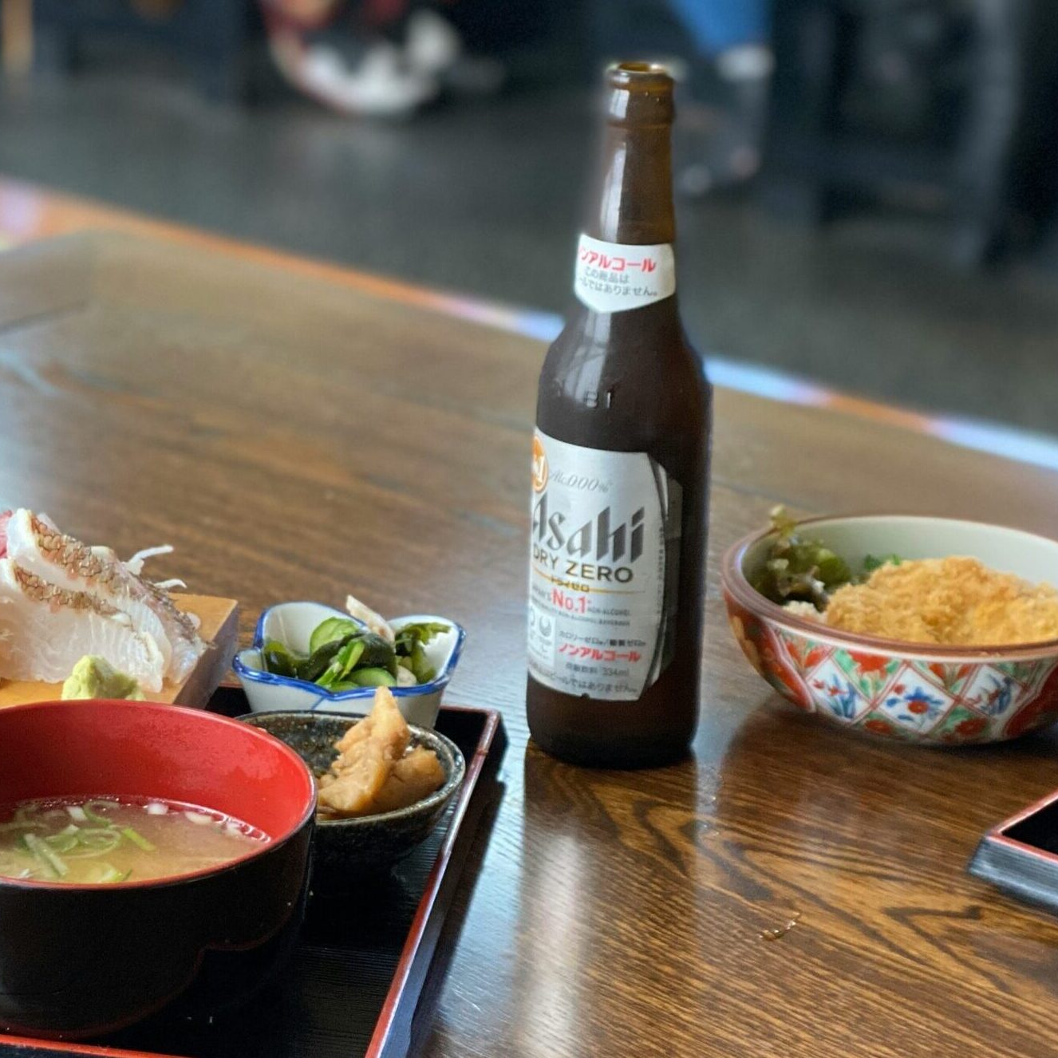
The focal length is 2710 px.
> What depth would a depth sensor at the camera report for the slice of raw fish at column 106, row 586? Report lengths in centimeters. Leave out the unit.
88
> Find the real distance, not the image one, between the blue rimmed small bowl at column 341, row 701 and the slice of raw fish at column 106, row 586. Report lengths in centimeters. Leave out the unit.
8
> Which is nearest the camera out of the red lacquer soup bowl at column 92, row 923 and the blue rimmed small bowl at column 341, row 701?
red lacquer soup bowl
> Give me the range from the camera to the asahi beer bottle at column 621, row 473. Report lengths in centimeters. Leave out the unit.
85
